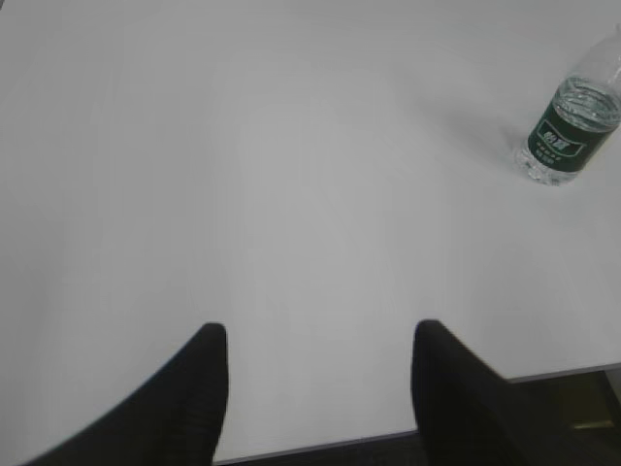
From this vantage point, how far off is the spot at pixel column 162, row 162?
48.5 cm

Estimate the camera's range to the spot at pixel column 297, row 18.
63.3 cm

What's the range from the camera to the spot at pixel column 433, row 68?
57.9 cm

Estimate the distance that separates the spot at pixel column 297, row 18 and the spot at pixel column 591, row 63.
36.9 cm

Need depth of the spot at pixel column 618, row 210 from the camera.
46.3 cm

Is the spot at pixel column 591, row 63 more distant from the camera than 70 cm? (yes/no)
No

